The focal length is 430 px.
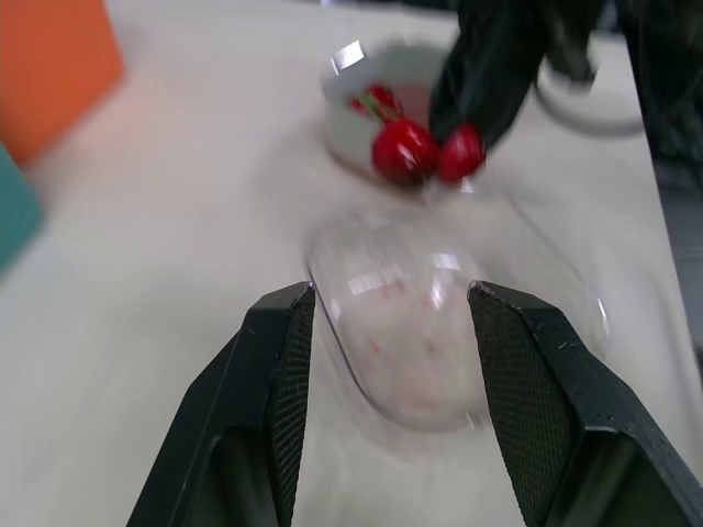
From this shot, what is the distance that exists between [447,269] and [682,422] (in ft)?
0.60

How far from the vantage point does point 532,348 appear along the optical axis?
0.07 meters

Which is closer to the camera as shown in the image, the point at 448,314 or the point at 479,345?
the point at 479,345

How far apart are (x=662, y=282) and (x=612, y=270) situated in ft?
0.13

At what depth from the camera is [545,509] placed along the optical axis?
6.4cm

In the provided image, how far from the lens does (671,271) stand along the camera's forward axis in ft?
1.16

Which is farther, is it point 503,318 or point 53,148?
point 53,148

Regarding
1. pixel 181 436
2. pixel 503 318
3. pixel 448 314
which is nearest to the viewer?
pixel 181 436

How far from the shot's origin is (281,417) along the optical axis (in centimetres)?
6.2

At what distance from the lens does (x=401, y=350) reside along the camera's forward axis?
301 mm

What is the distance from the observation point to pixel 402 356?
298mm

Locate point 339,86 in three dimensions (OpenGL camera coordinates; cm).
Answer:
(-1.6, 17.9, -43.4)

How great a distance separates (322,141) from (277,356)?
0.41 metres

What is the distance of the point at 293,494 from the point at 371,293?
0.26 m

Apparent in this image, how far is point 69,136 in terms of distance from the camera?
1.468ft

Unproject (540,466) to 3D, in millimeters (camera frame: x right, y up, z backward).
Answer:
(28, -30, -64)

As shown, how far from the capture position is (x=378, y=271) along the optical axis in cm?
34.1
